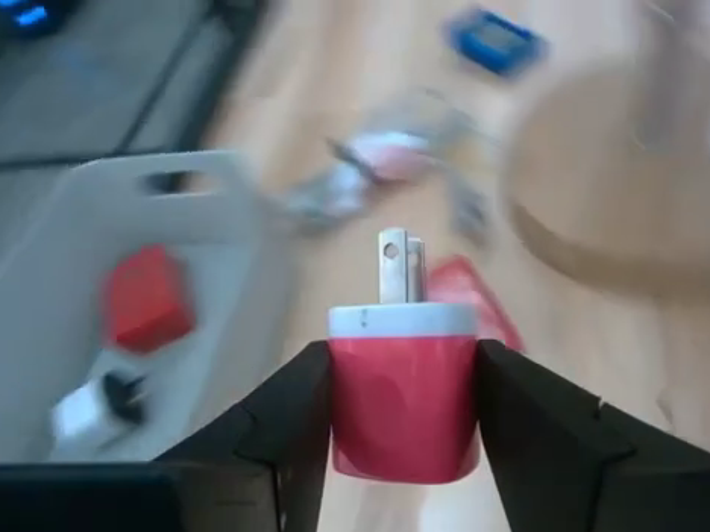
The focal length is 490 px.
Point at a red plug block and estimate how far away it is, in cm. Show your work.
Position in the image: (149, 312)
Edge pixels: (105, 311), (186, 289)
Size in the image = √((186 - 105)² + (311 - 289)²) = 84 px
Actual size ≈ 5.2 cm
Distance from the camera = focal length × actual size / size in the image = 490 × 5.2 / 84 = 30.3 cm
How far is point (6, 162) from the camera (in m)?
2.118
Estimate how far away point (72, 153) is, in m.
2.012
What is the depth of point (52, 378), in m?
0.294
